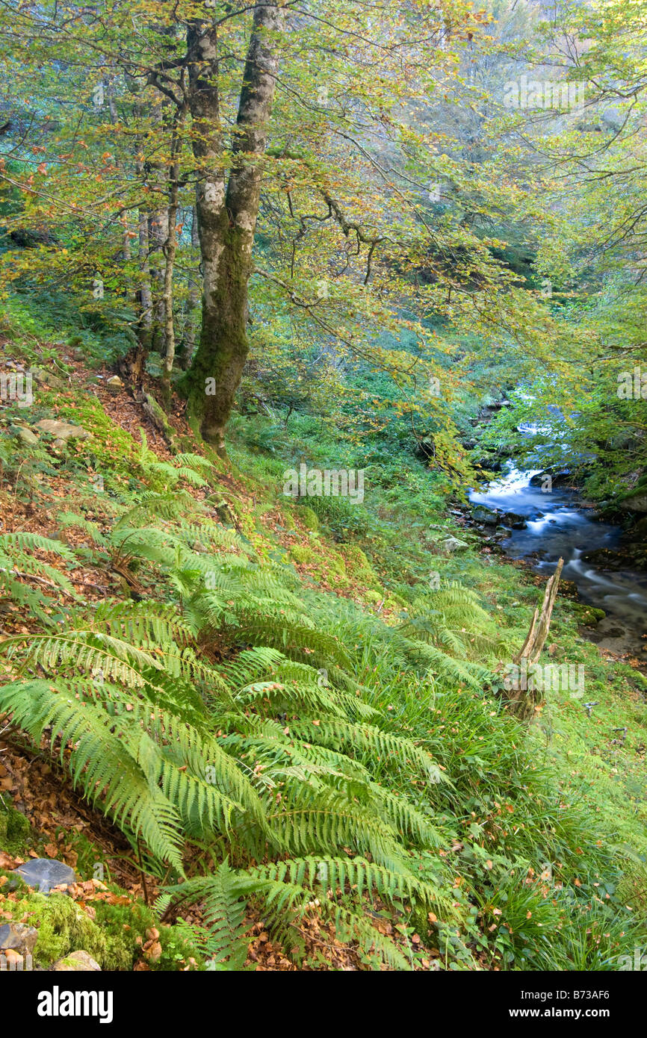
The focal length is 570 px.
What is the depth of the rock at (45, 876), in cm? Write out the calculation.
Endpoints: (14, 875), (75, 875)
Physical size ≈ 20.1 cm
Size in the image = 75 - 14 = 61 px
Distance from the camera = focal length * physical size / size in the image = 570 * 20.1 / 61 = 187.8 cm
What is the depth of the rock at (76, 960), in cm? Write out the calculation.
Endpoints: (51, 966), (100, 967)
Physical size ≈ 14.0 cm
Size in the image = sqrt((100 - 51)^2 + (967 - 966)^2) = 49 px
Distance from the camera = focal length * physical size / size in the image = 570 * 14.0 / 49 = 162.9 cm
